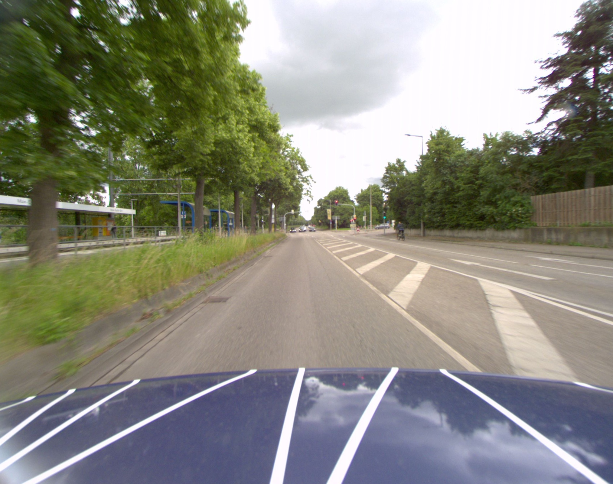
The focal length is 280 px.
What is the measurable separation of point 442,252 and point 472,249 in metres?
2.55

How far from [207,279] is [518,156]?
1939cm

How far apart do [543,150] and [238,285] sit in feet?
64.8

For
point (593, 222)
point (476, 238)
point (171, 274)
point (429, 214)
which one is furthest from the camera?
point (429, 214)

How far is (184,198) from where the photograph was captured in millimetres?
42091

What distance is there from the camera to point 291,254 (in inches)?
693

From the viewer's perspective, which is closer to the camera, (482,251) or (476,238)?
(482,251)

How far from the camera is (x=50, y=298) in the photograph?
3.77 m

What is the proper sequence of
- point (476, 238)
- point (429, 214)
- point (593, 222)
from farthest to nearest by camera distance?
1. point (429, 214)
2. point (476, 238)
3. point (593, 222)

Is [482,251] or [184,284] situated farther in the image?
[482,251]

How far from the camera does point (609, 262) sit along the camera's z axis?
985 centimetres

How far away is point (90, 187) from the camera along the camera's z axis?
13.8 feet

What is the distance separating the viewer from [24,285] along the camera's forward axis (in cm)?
416

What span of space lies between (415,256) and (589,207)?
836 cm

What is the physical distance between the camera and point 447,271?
31.3 ft

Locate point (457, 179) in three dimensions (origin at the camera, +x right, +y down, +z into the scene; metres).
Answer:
(12.24, -5.12, 22.45)

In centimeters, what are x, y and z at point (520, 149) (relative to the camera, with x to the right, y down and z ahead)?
(1334, -577, 1720)

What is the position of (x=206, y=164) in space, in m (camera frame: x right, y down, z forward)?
(-3.74, -2.89, 10.02)

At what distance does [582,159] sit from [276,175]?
19033 mm

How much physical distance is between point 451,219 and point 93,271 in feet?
82.2

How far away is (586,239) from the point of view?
1336 cm

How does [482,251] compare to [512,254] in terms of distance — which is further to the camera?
[482,251]

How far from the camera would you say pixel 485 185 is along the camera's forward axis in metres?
20.2
